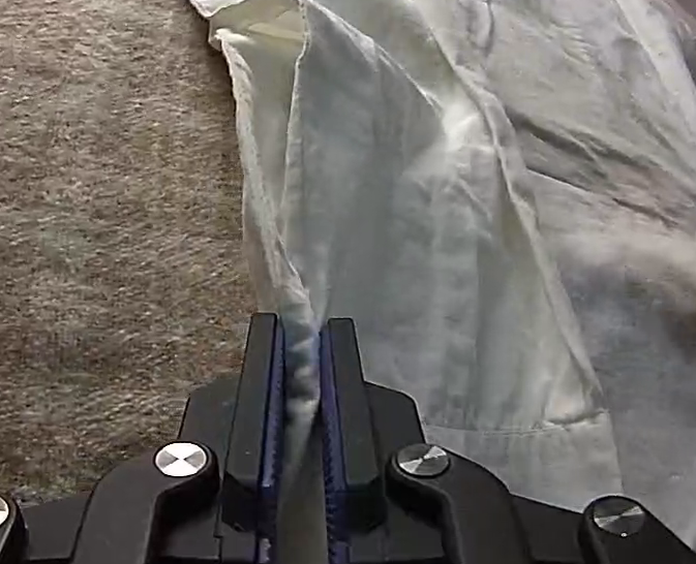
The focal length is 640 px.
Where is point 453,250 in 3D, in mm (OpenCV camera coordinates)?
(30, -9, 179)

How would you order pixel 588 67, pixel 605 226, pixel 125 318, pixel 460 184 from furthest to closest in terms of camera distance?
pixel 588 67
pixel 605 226
pixel 460 184
pixel 125 318

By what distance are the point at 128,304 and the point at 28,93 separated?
0.204 feet

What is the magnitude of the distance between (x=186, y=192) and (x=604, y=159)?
0.197 m

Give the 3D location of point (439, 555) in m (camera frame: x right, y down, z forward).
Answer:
(0.011, 0.034, 0.073)

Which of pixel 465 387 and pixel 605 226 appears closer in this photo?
pixel 465 387

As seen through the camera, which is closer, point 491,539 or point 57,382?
point 491,539

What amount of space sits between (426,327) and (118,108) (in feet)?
0.329

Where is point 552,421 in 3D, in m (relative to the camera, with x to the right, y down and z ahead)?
(0.057, 0.040, 0.169)

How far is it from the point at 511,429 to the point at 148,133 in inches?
4.93

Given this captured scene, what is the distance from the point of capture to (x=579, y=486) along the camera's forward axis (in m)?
0.165

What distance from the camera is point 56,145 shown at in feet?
0.468

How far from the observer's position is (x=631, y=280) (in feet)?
0.756

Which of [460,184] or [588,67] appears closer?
[460,184]

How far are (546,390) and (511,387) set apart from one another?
0.034 ft

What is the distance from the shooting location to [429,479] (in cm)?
8.1

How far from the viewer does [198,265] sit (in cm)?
15.1

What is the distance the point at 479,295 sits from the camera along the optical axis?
0.176m

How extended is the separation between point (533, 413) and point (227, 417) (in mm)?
104

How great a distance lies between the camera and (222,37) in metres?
0.172

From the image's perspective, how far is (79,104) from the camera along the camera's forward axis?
15.1 centimetres

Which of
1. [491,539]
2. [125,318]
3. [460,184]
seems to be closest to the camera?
[491,539]

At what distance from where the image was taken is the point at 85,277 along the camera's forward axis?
0.438ft
